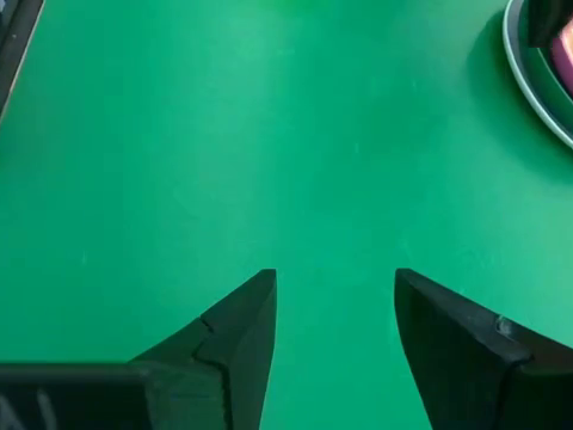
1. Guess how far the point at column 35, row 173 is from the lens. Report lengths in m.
0.235 m or so.
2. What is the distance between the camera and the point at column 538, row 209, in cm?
The depth is 36.4 cm.
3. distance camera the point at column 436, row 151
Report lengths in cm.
The point at column 436, row 151 sits about 34.7 cm away.
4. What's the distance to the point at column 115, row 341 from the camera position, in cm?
I'd say 22.0 cm.
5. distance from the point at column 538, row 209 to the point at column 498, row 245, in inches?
Estimated: 2.8 in.
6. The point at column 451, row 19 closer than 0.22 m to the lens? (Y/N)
N
